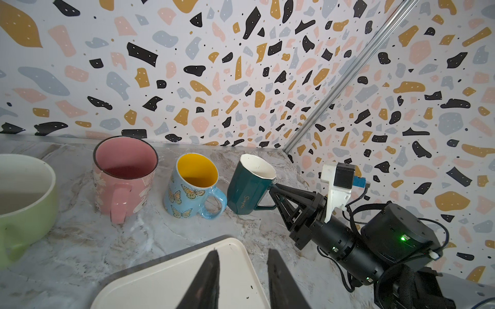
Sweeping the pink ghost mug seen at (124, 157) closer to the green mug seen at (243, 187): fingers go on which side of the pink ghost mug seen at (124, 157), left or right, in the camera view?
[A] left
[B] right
[A]
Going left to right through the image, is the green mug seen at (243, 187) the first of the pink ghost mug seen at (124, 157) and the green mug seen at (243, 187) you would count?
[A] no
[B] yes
[A]
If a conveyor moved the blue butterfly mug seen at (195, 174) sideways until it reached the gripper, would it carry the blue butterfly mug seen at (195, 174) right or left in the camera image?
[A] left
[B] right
[B]
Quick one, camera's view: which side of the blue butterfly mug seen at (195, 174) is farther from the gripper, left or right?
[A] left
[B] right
[A]
